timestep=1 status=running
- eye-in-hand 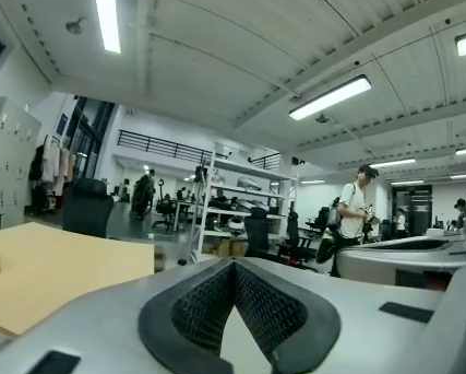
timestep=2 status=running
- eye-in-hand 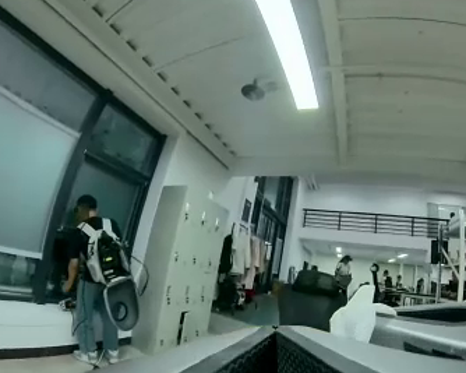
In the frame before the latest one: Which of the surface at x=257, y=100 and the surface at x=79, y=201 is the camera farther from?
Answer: The surface at x=257, y=100.
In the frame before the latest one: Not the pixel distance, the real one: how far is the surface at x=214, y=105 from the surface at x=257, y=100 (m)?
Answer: 0.76 m.
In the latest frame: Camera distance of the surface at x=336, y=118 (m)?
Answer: 1.87 m.
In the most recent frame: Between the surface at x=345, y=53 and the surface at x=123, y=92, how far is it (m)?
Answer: 2.08 m.
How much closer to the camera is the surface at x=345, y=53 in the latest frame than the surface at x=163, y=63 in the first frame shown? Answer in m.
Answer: 0.30 m.
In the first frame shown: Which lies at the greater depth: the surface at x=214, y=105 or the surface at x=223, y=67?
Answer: The surface at x=214, y=105.
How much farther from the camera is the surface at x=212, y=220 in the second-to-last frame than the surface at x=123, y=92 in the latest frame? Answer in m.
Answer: 0.60 m.
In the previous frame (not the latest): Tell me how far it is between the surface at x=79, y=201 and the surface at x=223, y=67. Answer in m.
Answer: 2.16 m.
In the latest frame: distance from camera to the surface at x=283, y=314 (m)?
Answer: 1.21 m.
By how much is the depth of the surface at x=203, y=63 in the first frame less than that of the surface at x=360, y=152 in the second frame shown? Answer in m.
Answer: 0.77 m.
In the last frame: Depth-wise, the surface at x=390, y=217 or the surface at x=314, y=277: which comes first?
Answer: The surface at x=314, y=277.
